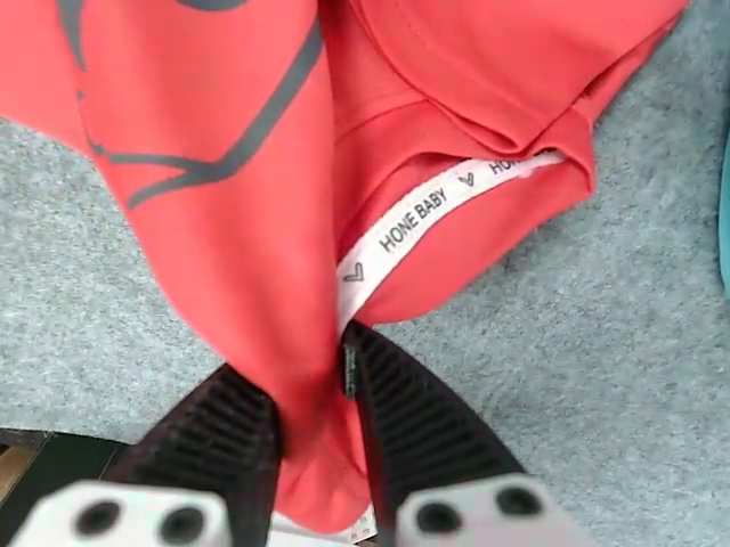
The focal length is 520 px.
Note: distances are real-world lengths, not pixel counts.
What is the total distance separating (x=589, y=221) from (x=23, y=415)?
286mm

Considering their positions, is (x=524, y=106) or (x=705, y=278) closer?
(x=524, y=106)

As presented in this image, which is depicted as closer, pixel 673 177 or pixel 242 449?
pixel 242 449

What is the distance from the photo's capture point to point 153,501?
0.246ft

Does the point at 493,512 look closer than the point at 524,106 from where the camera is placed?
Yes

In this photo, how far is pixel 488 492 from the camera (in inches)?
3.04

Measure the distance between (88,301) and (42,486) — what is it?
0.095m

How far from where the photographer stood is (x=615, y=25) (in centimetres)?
14.3

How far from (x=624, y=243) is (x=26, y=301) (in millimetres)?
259

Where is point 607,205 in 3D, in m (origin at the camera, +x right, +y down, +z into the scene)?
(0.094, -0.023, 0.198)

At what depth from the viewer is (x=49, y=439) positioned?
26.9 cm

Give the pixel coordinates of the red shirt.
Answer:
[218, 127]

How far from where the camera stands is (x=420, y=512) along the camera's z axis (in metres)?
0.075

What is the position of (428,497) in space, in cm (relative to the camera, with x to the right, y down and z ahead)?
(1.0, 3.4, 7.6)

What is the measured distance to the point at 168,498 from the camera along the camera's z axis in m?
0.076

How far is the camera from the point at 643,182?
19.2 centimetres

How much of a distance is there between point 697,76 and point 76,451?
0.316m

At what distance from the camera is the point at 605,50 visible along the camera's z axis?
5.74 inches
